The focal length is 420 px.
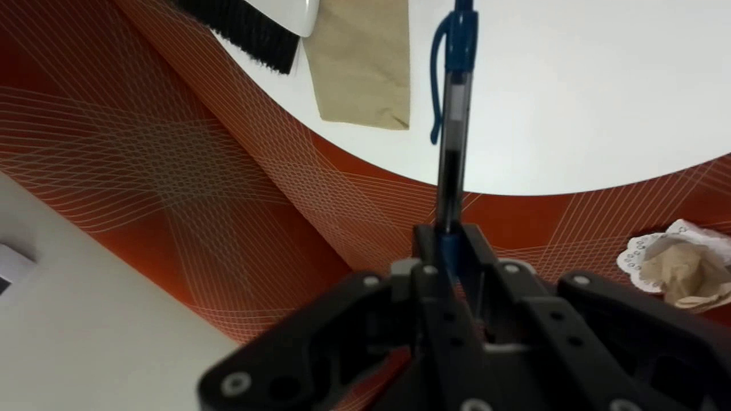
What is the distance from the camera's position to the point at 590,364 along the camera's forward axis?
81 mm

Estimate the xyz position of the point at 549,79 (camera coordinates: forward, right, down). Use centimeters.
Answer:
(37.1, 16.0, -11.3)

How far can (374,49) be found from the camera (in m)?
0.40

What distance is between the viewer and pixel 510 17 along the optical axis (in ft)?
1.12

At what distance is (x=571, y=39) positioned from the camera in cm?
34.0

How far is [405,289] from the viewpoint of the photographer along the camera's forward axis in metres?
0.13

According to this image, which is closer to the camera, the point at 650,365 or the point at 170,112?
the point at 650,365

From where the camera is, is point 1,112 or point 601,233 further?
point 601,233

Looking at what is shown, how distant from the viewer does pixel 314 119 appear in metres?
0.48

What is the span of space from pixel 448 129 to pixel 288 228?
865 mm

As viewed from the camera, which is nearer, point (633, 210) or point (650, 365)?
point (650, 365)

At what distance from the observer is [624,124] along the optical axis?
1.251 ft

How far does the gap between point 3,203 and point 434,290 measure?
1.06 m

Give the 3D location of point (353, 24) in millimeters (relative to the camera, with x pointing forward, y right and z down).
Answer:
(384, -14, -168)

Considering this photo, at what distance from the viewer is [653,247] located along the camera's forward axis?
92.0 cm

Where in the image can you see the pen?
(456, 108)

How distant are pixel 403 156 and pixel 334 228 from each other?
0.56 m

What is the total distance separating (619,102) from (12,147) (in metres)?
0.82
